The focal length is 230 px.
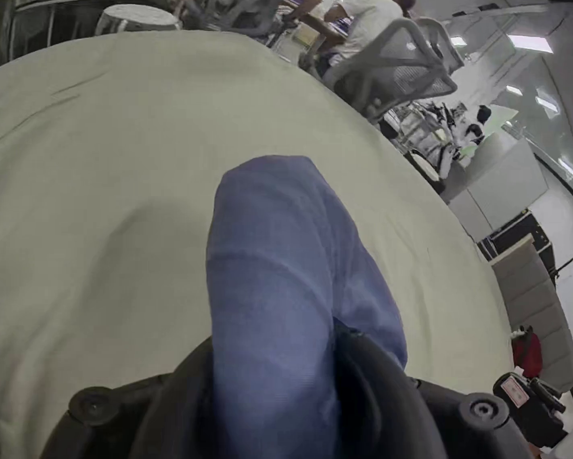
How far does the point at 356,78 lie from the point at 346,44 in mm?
214

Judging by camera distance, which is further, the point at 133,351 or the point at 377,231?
the point at 377,231

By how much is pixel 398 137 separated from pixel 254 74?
3.785 m

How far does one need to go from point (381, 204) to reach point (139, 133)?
0.425m

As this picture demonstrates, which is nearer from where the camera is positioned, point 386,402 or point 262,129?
point 386,402

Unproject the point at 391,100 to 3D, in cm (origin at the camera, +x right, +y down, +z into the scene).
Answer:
(52.9, -65.1, 96.6)

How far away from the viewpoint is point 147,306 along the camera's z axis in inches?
5.05

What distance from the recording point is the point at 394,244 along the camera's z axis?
0.375m

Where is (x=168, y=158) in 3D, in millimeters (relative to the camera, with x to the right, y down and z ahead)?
(-118, -69, 203)

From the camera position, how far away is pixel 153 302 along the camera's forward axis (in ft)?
0.434

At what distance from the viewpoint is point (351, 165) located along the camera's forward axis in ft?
1.502

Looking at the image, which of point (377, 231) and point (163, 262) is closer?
point (163, 262)

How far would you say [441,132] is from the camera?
2.690 metres

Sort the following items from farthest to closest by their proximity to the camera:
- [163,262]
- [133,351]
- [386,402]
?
[163,262] > [133,351] > [386,402]

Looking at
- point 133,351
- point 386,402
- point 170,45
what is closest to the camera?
point 386,402

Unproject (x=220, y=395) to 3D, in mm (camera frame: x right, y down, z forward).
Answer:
(-23, 57, 64)

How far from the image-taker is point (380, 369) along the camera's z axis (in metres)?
0.064

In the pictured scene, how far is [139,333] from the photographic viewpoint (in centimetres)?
11.6

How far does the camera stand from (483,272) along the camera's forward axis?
85.1 centimetres

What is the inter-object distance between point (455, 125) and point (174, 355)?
10.518ft

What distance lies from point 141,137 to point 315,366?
0.248 meters

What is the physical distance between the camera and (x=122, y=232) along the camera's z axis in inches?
5.62

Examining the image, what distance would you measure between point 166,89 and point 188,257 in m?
0.264
